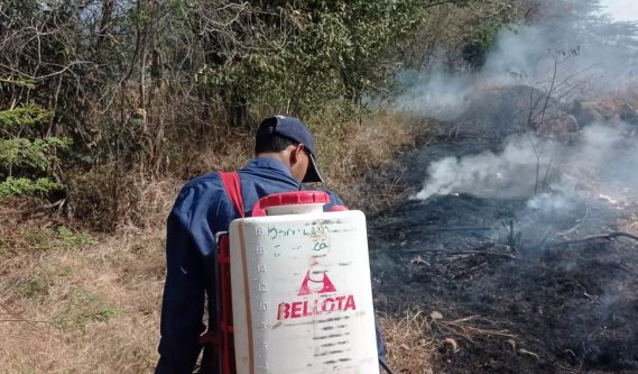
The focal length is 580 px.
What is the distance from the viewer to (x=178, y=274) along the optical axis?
1.66m

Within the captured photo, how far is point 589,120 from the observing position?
41.4 feet

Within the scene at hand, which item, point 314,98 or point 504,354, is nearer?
point 504,354

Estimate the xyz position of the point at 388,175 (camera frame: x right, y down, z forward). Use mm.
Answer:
(1074, -175, 9122)

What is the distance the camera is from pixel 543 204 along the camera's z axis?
774cm

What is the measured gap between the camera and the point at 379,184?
8685 millimetres

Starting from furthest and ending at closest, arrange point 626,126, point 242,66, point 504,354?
point 626,126
point 242,66
point 504,354

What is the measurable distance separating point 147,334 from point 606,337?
3.12 meters

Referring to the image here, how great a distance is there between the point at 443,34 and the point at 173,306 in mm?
14543

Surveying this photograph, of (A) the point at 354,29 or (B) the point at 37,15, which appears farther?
(A) the point at 354,29

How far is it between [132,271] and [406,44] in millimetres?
9698

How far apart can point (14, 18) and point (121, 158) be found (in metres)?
1.78

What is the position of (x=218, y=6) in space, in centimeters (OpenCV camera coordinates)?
(-121, -217, 694)

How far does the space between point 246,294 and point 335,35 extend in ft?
23.7

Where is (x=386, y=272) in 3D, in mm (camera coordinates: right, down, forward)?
(622, 791, 5468)

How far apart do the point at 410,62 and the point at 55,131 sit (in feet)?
31.4

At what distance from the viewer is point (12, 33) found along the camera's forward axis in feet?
17.7

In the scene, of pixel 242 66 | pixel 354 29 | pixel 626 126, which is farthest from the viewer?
pixel 626 126

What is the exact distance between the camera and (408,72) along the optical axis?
13889 millimetres

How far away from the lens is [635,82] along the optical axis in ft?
45.9

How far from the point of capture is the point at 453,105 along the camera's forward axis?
48.2ft

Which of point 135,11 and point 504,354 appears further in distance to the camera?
point 135,11

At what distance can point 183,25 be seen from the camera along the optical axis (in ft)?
21.6
